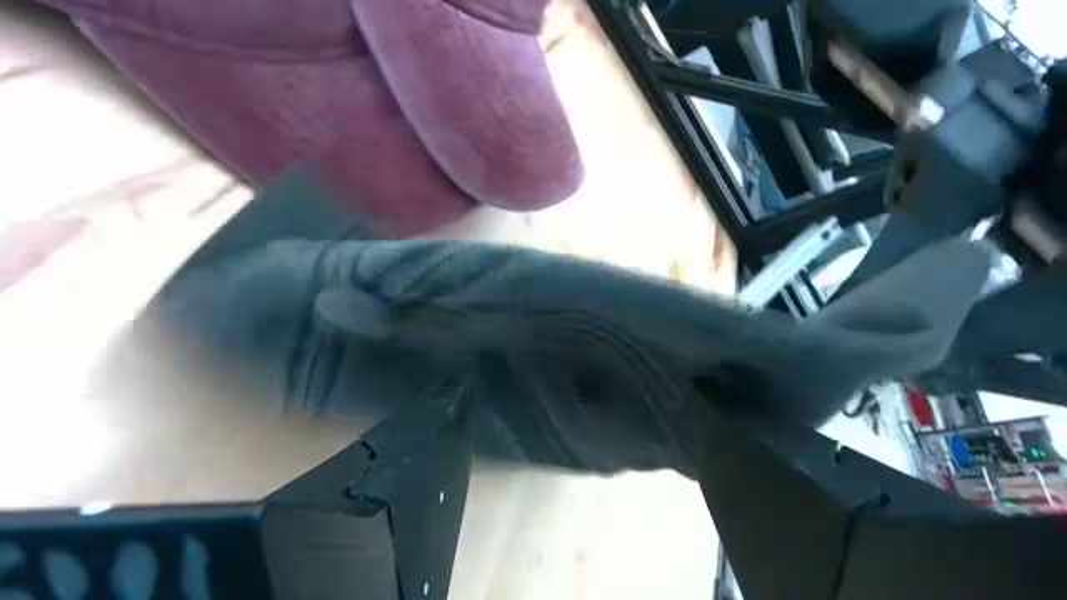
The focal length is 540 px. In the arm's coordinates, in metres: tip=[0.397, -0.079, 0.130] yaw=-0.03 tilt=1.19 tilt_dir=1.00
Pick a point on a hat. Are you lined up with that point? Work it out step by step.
Hat: pixel (394, 92)
Spot straight below the gripper: (588, 398)
Error right in the picture ≈ -0.024 m
Error up in the picture ≈ 0.126 m
Picture right, in the arm's axes = (cos(yaw), sin(yaw)) = (cos(-0.03), sin(-0.03)) = (1.000, -0.030)
Picture up, in the arm's axes = (-sin(yaw), cos(yaw)) = (0.030, 1.000)
Move = error right × picture right + error up × picture up = -0.024 × (1.000, -0.030) + 0.126 × (0.030, 1.000) = (-0.020, 0.127) m
New position = tip + move = (0.397, -0.079) + (-0.020, 0.127) = (0.377, 0.048) m
Length of the move = √((-0.020)² + 0.127²) = 0.129 m
Lined up (within 0.02 m)? 0.129 ≥ 0.02, so no
